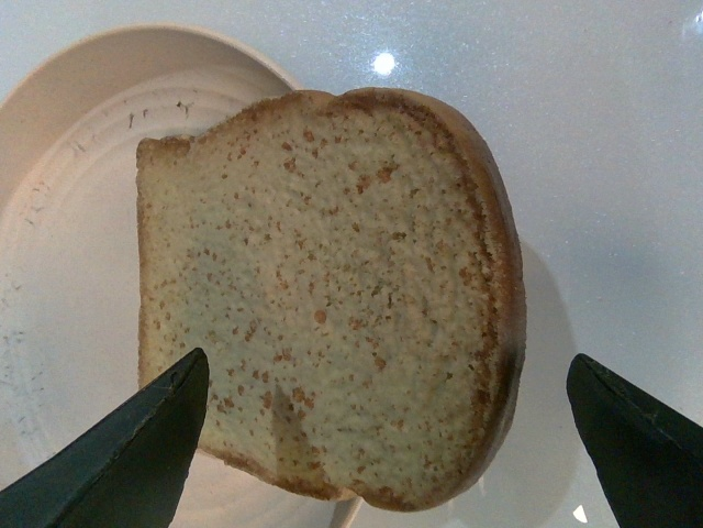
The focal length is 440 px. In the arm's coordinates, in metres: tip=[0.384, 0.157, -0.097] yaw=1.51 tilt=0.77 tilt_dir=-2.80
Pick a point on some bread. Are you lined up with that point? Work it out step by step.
Bread: at (330, 296)
Going straight down, the gripper lands at: (388, 366)
Gap right in the image ≈ -0.016 m
Gap up in the image ≈ 0.017 m
Image right, in the arm's axes = (cos(yaw), sin(yaw)) = (cos(1.51), sin(1.51)) = (0.061, 0.998)
Image up, in the arm's axes = (-sin(yaw), cos(yaw)) = (-0.998, 0.061)
Move = gap right × image right + gap up × image up = -0.016 × (0.061, 0.998) + 0.017 × (-0.998, 0.061) = (-0.018, -0.015) m
Target = tip + move = (0.384, 0.157) + (-0.018, -0.015) = (0.366, 0.142) m
Length of the move = √((-0.018)² + (-0.015)²) = 0.023 m
Lined up (within 0.02 m)? 0.023 ≥ 0.02, so no
